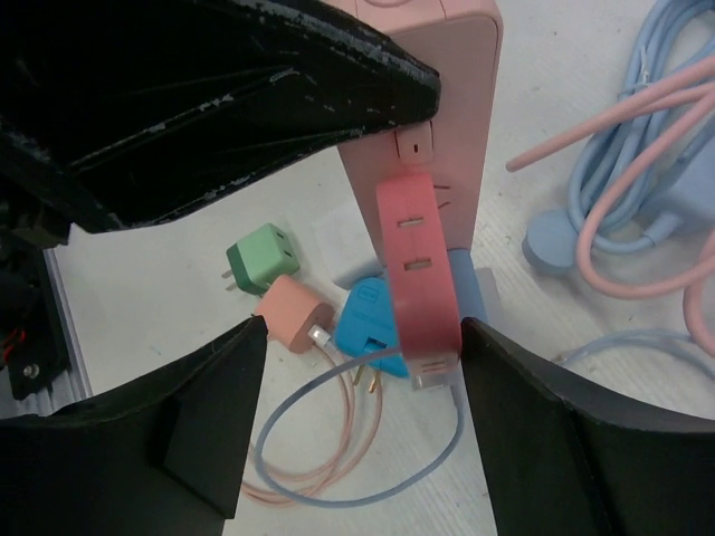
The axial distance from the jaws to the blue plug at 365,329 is 0.079 m.
